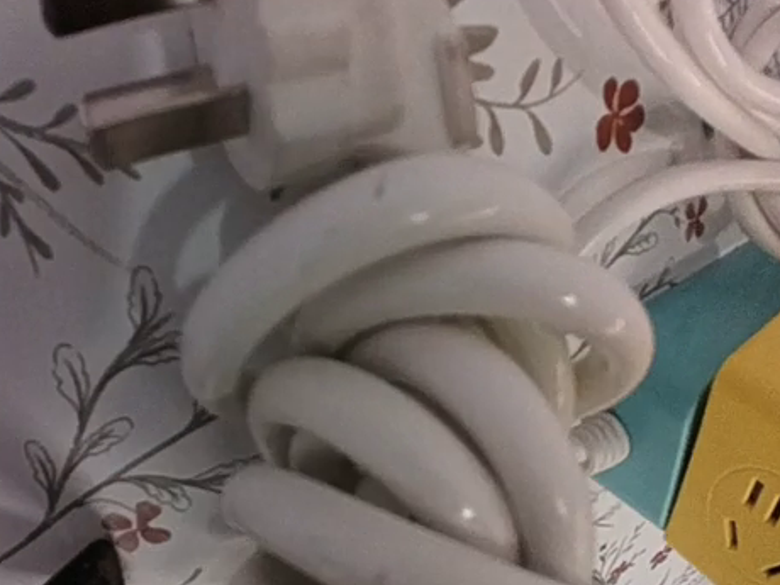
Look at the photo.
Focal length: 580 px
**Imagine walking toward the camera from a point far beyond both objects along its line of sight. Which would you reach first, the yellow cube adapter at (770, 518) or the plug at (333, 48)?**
The yellow cube adapter

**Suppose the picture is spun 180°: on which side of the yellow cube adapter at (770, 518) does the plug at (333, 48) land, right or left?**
Right

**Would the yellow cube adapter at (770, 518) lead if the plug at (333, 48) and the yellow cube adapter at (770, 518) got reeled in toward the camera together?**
No

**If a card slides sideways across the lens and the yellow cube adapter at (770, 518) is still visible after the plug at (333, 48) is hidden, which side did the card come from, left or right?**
Left

